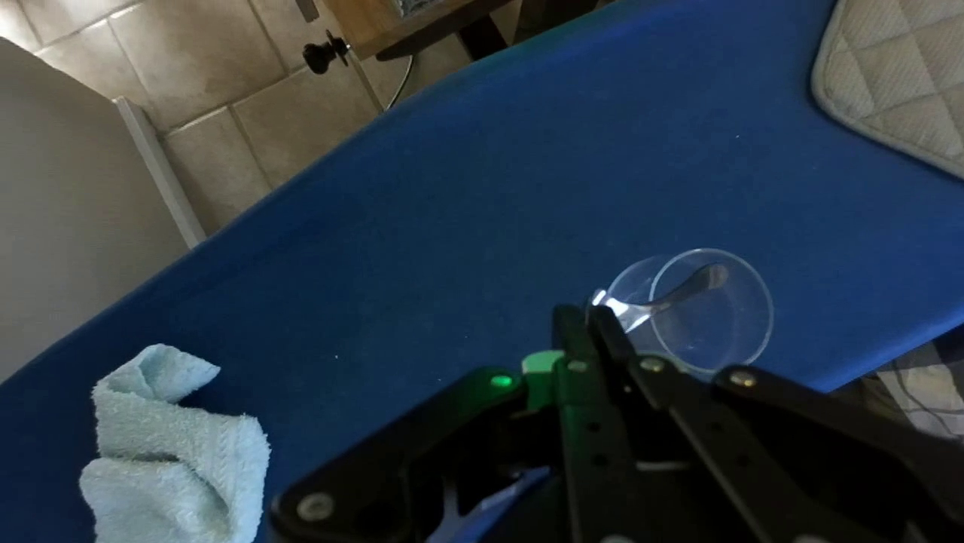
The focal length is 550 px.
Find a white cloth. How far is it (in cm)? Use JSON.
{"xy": [172, 483], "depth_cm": 33.3}
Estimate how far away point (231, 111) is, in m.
1.289
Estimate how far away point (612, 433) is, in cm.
9.6
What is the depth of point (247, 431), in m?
0.365
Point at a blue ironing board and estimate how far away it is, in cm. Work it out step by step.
Position in the image: (630, 140)
Opposite edges: (84, 326), (906, 157)
Size in the image = √((906 - 84)² + (326 - 157)²) = 839 px
Real size ≈ 63.6 cm
Distance from the camera = focal length × real size / size in the image = 550 × 63.6 / 839 = 41.7 cm
